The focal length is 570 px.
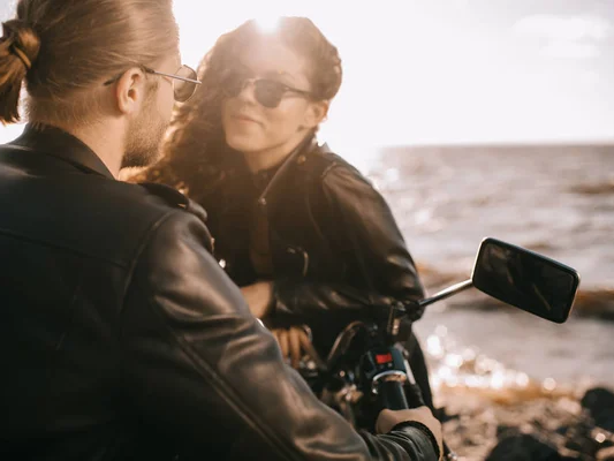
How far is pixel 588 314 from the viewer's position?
12009 mm

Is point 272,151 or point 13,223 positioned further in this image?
point 272,151

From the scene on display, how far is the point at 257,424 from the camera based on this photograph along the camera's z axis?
4.06 ft

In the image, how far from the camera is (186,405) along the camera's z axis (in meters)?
1.21

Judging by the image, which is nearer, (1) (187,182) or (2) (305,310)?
(2) (305,310)

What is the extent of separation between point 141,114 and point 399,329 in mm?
1330

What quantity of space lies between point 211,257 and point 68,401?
1.42 ft

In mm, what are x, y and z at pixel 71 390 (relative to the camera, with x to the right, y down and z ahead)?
(-505, 343, 1212)

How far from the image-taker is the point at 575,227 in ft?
81.9

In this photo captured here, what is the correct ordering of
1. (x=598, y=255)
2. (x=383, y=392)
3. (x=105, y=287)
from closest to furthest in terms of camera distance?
(x=105, y=287) → (x=383, y=392) → (x=598, y=255)

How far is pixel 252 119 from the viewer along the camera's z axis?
3117 mm

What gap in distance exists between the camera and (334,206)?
2852mm

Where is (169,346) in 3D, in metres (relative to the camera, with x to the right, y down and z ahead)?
(-0.29, 0.24, 1.18)

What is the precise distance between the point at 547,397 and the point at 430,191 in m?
39.1

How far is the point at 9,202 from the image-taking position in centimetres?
127

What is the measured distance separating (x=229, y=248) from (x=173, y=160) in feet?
2.30

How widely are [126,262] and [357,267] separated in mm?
1822

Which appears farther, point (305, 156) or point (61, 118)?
point (305, 156)

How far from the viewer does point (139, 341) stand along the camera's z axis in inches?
46.7

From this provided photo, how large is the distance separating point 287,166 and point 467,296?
11132mm

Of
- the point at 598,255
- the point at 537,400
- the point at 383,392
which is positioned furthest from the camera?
the point at 598,255

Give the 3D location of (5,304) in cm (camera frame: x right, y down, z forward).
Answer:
(-64, 16, 120)

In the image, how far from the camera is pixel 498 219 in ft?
93.0
